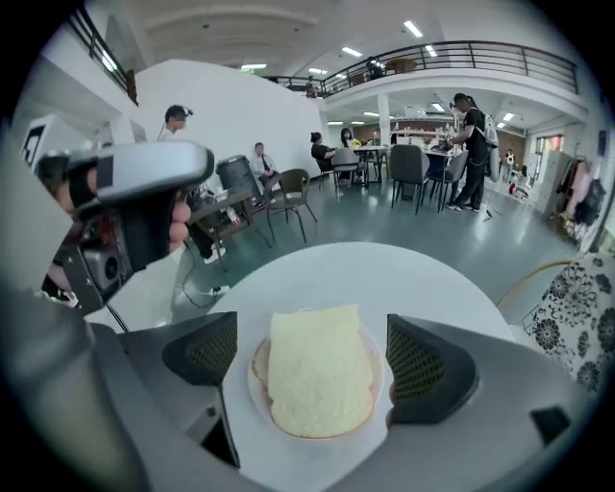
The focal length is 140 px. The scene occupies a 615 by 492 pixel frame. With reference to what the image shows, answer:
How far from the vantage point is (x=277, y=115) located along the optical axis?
2.493 m

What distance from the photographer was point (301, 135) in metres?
3.007

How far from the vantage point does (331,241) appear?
1453 millimetres

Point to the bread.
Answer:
[316,383]

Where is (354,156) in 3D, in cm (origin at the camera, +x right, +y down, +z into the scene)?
(76.7, -146.6, 213.1)

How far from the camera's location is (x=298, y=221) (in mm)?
1945

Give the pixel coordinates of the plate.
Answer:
(377, 378)

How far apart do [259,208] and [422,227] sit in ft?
8.290

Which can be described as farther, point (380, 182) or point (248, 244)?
point (380, 182)

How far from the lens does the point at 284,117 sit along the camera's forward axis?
2.605 m

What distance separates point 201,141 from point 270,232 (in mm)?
2157

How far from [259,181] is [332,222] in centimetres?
186.2

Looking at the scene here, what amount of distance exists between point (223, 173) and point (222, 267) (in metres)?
1.588

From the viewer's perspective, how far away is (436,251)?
1.025 meters

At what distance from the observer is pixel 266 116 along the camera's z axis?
93.86 inches

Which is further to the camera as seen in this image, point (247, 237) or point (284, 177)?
point (247, 237)

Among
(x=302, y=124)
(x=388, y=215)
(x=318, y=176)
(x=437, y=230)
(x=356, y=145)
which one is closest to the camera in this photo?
(x=437, y=230)

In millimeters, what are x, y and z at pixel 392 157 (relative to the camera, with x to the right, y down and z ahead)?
(929, -959, 1318)

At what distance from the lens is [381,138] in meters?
3.556
